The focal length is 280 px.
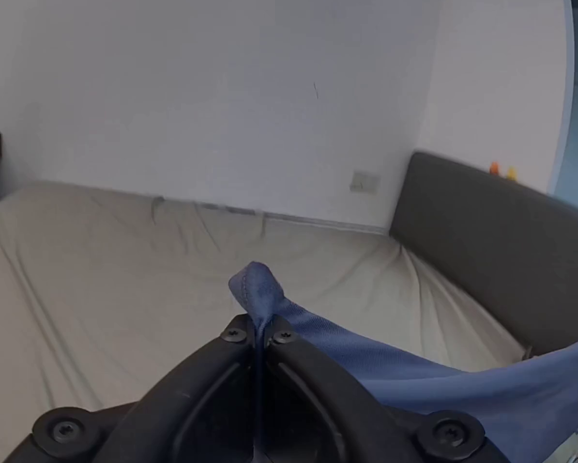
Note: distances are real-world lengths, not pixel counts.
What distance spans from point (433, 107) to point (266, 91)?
0.936 meters

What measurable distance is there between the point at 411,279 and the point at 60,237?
4.375 feet

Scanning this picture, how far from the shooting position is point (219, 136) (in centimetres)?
117.4

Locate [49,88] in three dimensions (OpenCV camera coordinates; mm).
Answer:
(-1118, -641, 834)

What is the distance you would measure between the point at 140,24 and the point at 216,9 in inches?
13.83

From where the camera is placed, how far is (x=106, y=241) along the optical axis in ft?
2.564

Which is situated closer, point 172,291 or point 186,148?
point 172,291

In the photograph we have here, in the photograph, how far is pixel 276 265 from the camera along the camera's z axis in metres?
0.964

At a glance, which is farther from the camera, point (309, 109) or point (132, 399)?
point (309, 109)

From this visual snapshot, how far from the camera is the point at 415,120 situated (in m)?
1.370

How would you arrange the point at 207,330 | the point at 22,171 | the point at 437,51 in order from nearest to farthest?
1. the point at 207,330
2. the point at 22,171
3. the point at 437,51

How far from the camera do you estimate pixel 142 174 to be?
1150mm

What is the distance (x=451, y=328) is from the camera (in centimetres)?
80.3

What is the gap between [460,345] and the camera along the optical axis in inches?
28.68

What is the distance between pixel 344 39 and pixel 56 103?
1.438 metres

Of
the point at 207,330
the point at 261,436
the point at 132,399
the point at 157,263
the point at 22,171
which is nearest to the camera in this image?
the point at 261,436

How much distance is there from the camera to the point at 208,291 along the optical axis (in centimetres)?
73.6

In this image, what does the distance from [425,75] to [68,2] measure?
6.229 ft

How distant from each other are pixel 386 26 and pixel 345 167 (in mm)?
798

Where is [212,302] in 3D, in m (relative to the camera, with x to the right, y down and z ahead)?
(-0.197, 0.192, 0.699)

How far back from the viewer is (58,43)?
0.750m

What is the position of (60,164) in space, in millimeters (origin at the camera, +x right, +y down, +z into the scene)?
(-1114, -297, 1006)

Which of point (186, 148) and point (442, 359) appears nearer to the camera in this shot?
point (442, 359)
